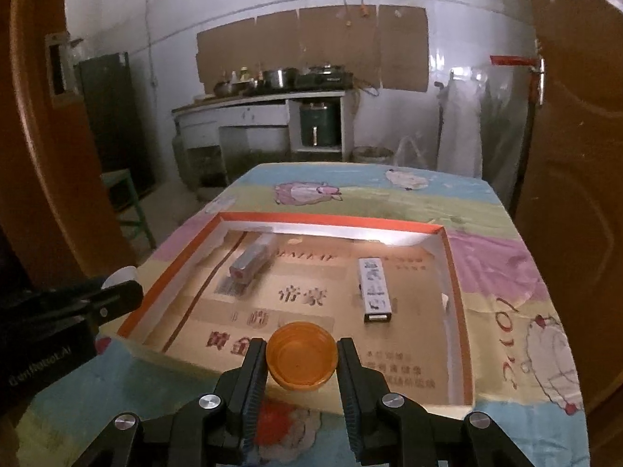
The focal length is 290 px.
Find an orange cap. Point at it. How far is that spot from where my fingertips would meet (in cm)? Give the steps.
Where the fingertips would meet: at (305, 351), depth ≈ 12.9 cm
Orange cap: at (302, 362), depth ≈ 11.7 cm
Forward = object depth - fingertip depth = 11.7 - 12.9 = -1.2 cm
Right of the fingertips ≈ -0.1 cm
Down from the fingertips ≈ 0.1 cm
Straight-line distance = √(forward² + right² + down²) = √((-1.2)² + (-0.1)² + 0.1²) = 1.2 cm
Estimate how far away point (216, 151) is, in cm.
187.2
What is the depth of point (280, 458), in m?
0.168
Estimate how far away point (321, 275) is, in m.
0.309
